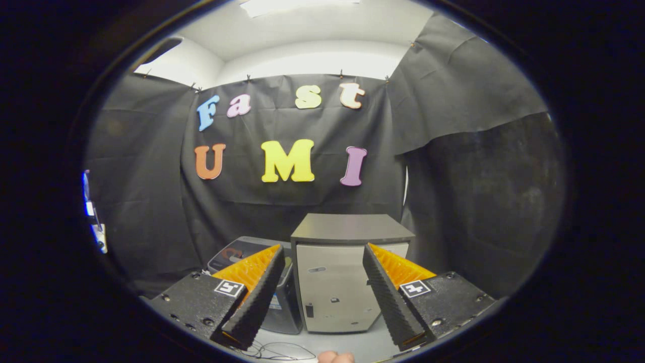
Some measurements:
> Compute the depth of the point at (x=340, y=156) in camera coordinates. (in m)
Looks like 0.778 meters.
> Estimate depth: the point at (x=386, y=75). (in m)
Looks like 0.755 meters.
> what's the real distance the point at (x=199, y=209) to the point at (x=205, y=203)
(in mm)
Approximately 76 millimeters.
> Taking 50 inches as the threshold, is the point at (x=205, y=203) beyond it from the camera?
Nope
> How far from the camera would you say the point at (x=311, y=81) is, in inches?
Somewhere near 28.3 inches.
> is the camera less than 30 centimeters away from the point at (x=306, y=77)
Nope
